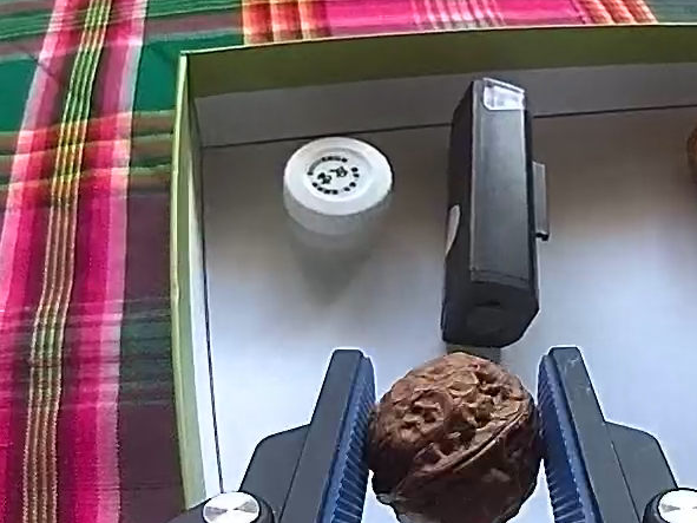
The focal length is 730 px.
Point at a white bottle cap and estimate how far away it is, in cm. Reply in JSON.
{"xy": [337, 184], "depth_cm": 17.4}
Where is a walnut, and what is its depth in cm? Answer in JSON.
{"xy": [455, 451], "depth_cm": 10.0}
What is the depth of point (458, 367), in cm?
11.1
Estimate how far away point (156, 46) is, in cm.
22.9
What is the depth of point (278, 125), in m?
0.20
